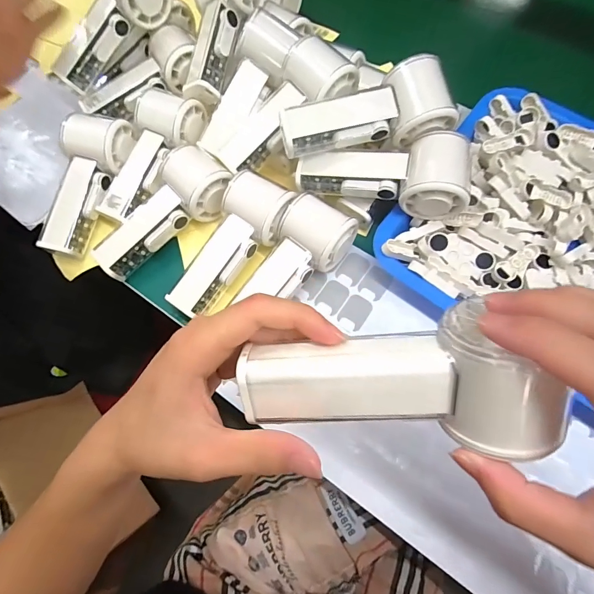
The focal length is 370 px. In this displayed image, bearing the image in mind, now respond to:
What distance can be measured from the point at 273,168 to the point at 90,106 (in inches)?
8.61

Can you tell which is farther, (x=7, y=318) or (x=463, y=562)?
(x=7, y=318)

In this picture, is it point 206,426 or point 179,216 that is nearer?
point 206,426

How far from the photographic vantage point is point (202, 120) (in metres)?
0.398

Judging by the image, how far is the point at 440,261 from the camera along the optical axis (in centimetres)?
33.7

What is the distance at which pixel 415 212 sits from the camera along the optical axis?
33.7 cm

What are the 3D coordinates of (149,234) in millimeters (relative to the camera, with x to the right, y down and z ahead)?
(-144, -61, 358)

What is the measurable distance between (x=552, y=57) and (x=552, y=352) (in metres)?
1.245

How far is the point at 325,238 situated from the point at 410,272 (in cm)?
8.3

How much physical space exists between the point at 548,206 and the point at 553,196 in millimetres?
14

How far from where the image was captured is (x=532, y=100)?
14.89 inches

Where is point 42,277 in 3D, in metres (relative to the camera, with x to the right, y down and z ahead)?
(-0.370, -0.029, 0.534)

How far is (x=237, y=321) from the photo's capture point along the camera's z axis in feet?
0.563

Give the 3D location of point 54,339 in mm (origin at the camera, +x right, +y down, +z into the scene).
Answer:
(-372, 66, 562)

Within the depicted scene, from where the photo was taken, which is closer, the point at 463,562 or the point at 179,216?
the point at 463,562

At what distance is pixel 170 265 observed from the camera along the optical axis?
1.251 ft

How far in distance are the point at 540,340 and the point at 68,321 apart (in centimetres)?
62.4

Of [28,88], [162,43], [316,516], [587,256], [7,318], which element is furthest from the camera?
[7,318]

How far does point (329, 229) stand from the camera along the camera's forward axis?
0.321m

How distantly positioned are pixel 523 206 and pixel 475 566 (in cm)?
30.9

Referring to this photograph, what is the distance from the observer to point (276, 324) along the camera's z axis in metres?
0.172

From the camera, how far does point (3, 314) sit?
52.0 cm

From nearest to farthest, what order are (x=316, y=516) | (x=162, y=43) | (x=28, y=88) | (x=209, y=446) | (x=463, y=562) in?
(x=209, y=446) → (x=463, y=562) → (x=316, y=516) → (x=162, y=43) → (x=28, y=88)
